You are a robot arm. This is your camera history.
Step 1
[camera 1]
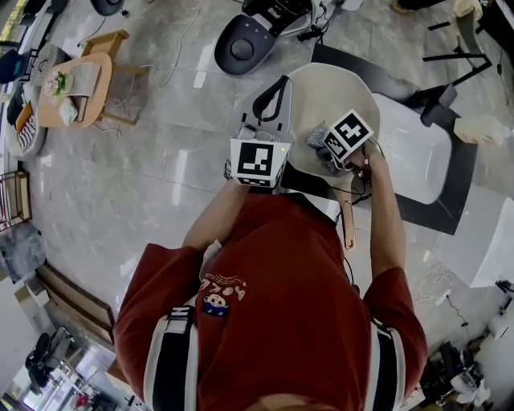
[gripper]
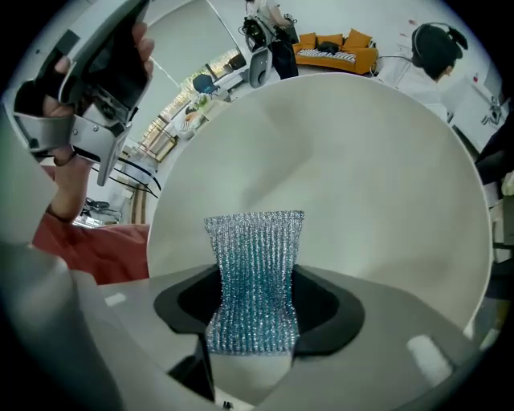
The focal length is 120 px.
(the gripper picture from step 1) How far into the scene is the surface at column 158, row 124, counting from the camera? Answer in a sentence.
I'd estimate 2.08m.

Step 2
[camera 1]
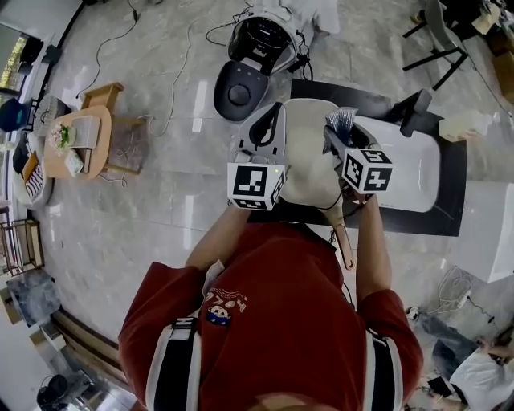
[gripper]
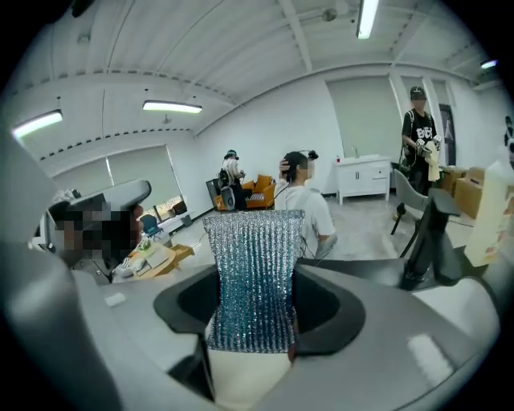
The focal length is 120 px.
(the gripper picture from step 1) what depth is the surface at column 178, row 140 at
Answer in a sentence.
Its depth is about 2.39m.

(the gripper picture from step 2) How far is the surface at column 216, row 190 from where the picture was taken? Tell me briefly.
Somewhere near 3.62m.

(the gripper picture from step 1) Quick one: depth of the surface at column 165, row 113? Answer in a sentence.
The depth is 2.06m.

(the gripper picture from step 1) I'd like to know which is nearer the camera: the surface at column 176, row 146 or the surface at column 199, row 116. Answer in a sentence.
The surface at column 199, row 116 is the nearer one.

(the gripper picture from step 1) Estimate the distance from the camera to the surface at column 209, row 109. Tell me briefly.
Depth: 0.98m.

